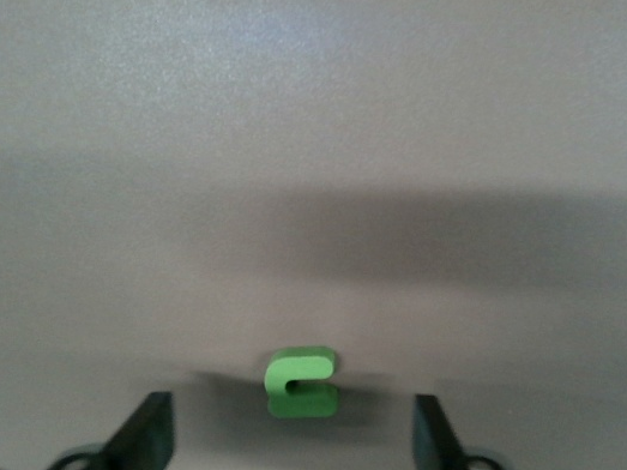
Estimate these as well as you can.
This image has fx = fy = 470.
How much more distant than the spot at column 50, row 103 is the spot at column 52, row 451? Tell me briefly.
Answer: Looks like 1.1in.
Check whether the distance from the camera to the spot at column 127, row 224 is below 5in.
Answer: no
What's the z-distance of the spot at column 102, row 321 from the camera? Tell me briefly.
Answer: 6.7in.
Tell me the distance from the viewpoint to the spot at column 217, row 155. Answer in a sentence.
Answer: That's 6.0in.
